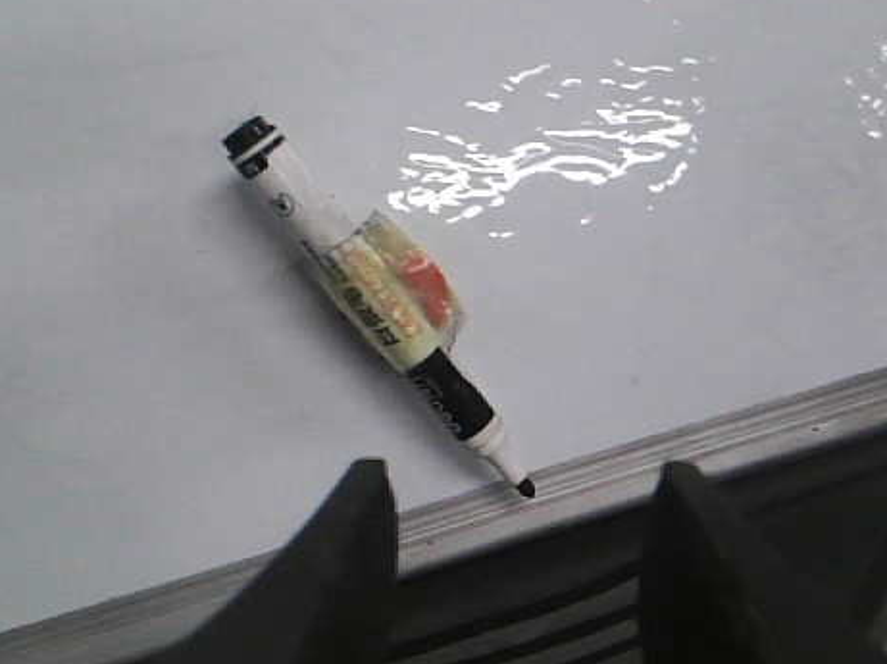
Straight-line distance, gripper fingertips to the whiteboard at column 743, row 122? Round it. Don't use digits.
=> Twenty-one centimetres
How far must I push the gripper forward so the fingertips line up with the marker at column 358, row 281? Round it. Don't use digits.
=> Fourteen centimetres
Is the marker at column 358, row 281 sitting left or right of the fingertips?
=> Left
